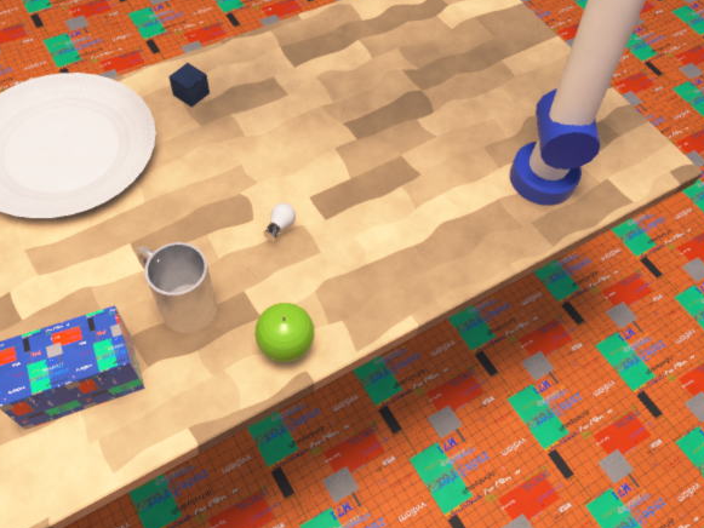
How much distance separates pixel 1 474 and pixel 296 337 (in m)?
0.338

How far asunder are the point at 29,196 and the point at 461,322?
37.98 inches

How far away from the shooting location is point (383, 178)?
926mm

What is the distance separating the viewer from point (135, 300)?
0.806 m

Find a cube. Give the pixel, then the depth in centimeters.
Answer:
[189, 85], 94.3 centimeters

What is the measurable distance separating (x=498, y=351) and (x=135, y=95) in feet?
3.102

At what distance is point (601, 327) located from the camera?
1.537 m

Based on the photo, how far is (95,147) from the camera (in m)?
0.919

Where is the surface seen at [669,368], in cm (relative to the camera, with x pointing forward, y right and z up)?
(149.4, 71.2, -23.5)

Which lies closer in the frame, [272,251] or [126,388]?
[126,388]

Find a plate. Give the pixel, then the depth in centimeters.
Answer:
(56, 145), 91.6 centimeters

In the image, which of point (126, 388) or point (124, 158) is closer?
point (126, 388)

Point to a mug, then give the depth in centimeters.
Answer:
(179, 275), 79.5 centimeters

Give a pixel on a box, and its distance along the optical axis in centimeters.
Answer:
(64, 368), 67.7 centimeters

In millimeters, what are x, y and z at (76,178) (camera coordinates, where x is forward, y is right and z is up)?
(889, -369, 115)

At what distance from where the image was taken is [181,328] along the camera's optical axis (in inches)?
30.67

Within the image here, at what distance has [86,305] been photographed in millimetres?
799

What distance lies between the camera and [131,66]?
1.875m

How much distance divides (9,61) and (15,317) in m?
1.365

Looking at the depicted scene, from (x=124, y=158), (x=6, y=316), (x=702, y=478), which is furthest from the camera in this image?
(x=702, y=478)

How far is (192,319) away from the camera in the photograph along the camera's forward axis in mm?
762
